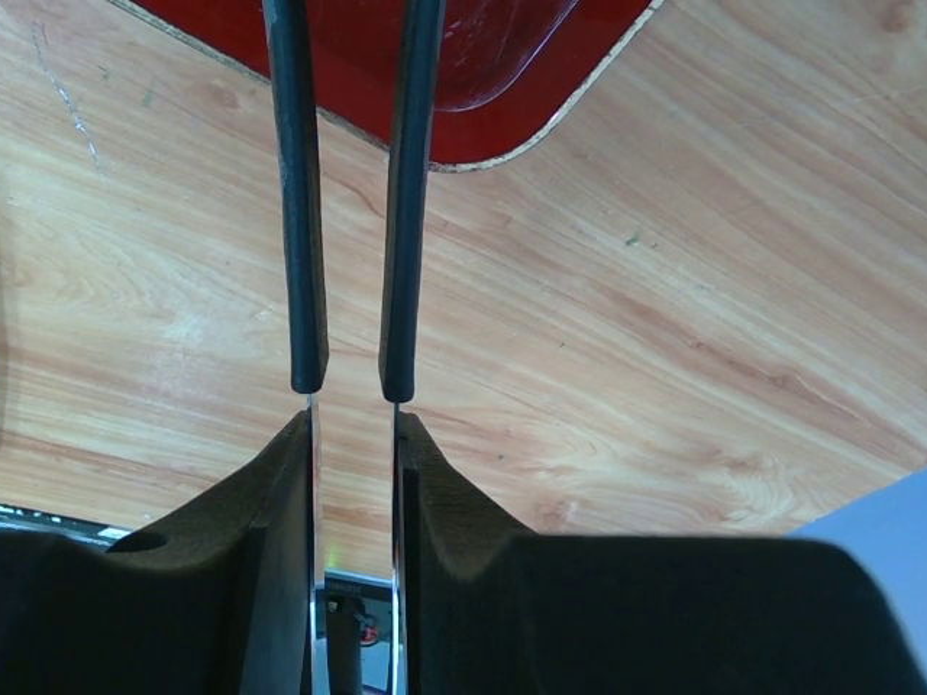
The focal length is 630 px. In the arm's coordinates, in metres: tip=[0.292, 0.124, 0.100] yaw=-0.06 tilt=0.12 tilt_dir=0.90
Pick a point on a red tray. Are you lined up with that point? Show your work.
Red tray: at (526, 51)
Where the gripper would land: (349, 231)
Offset right in the image ≈ 0.049 m
Offset up in the image ≈ 0.059 m
Image right, in the arm's axes = (cos(yaw), sin(yaw)) = (cos(-0.06), sin(-0.06)) = (0.998, -0.060)
Image up, in the arm's axes = (-sin(yaw), cos(yaw)) = (0.060, 0.998)
Move = offset right × image right + offset up × image up = 0.049 × (0.998, -0.060) + 0.059 × (0.060, 0.998) = (0.052, 0.056) m
Target = tip + move = (0.292, 0.124) + (0.052, 0.056) = (0.344, 0.180) m
Distance to move = √(0.052² + 0.056²) = 0.076 m
Lined up (within 0.02 m)? 0.076 ≥ 0.02, so no
